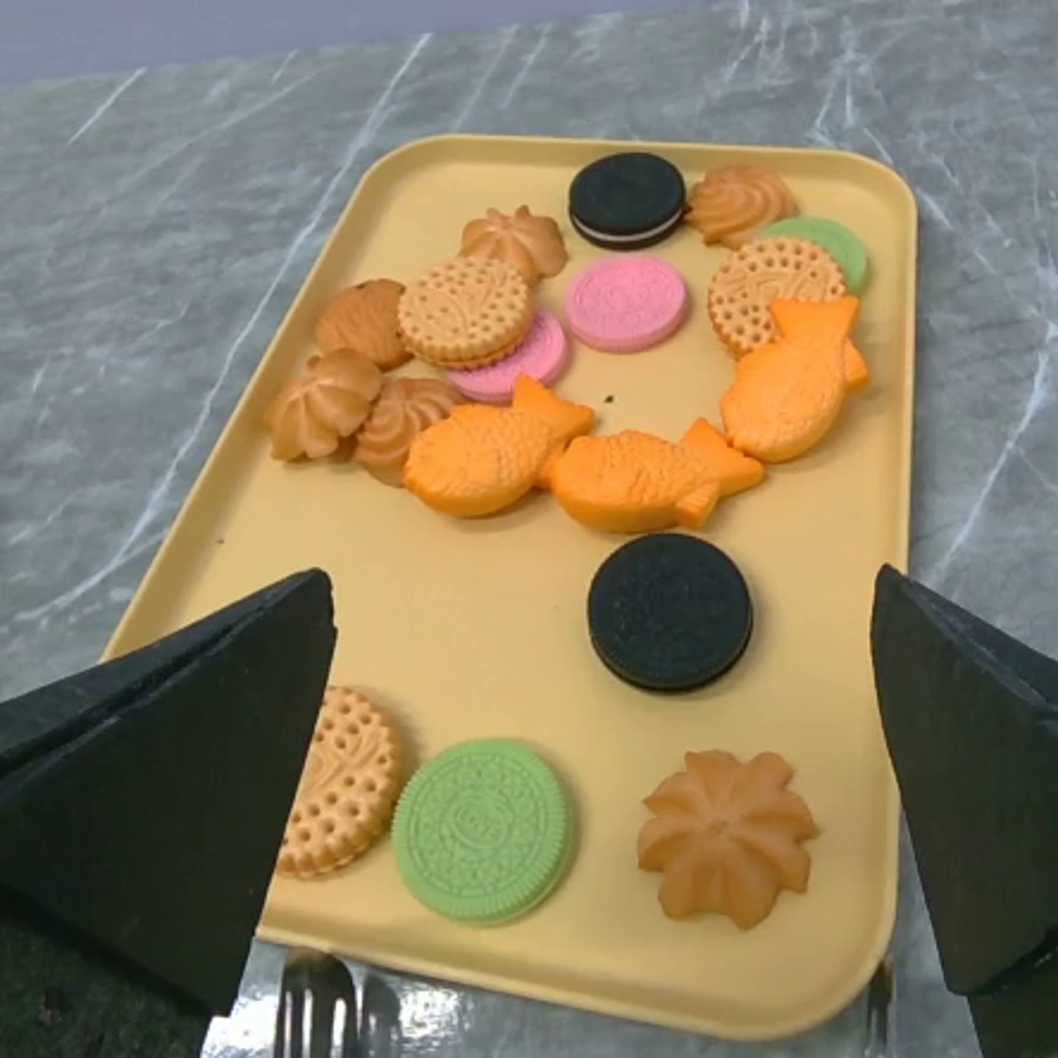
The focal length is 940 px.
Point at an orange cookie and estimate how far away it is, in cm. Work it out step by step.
Position in the image: (761, 272)
Edge pixels: (711, 319), (826, 252)
Apparent size = sqrt((826 - 711)^2 + (319 - 252)^2) = 133 px
Real size ≈ 4.6 cm
Distance = focal length * real size / apparent size = 940 * 4.6 / 133 = 32.5 cm
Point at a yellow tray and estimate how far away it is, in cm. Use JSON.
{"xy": [463, 635], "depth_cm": 27.2}
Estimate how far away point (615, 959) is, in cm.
21.8
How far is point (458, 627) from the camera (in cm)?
27.4
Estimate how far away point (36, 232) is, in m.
0.407
